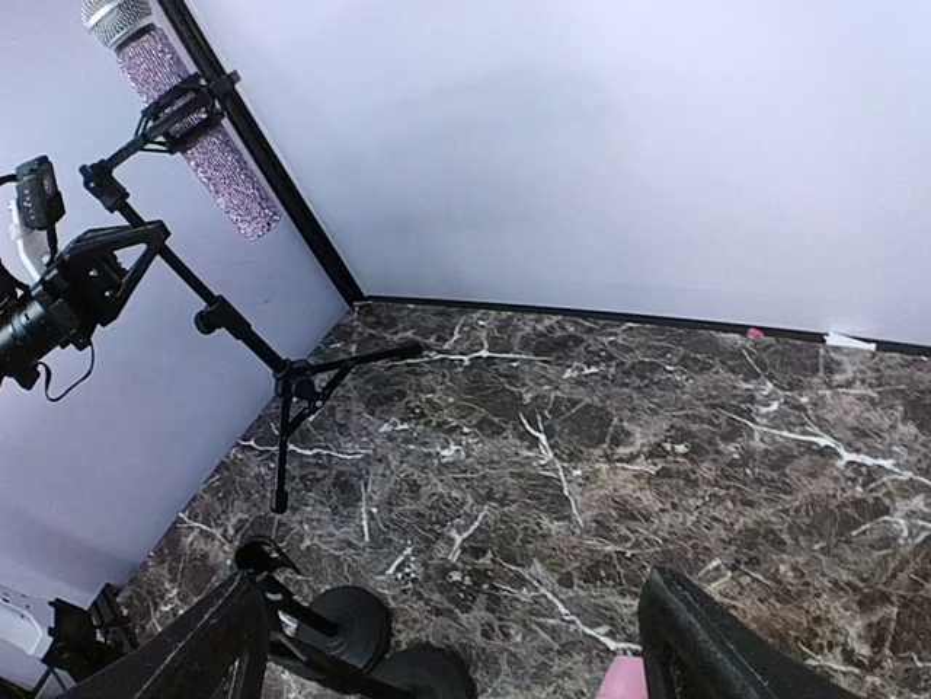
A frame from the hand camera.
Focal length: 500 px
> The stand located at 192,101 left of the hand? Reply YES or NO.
YES
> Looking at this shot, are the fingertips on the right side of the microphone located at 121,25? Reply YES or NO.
YES
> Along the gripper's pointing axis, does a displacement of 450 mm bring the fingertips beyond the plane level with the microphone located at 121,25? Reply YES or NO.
YES
